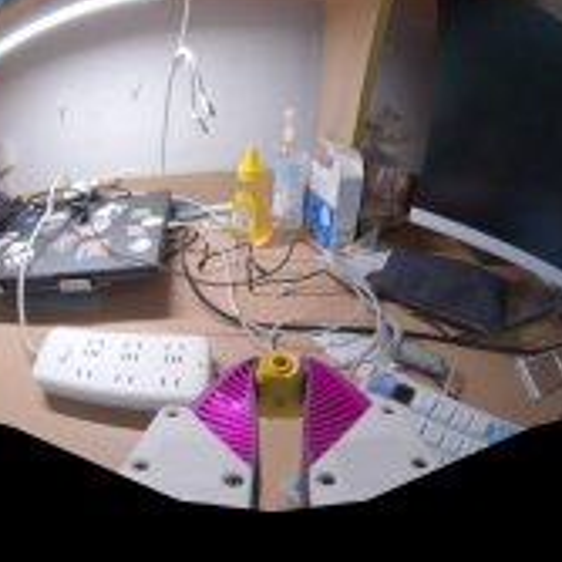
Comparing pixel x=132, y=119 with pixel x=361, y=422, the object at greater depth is pixel x=132, y=119.
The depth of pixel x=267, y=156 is 0.694 m.
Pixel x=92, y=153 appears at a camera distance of 0.578 m.
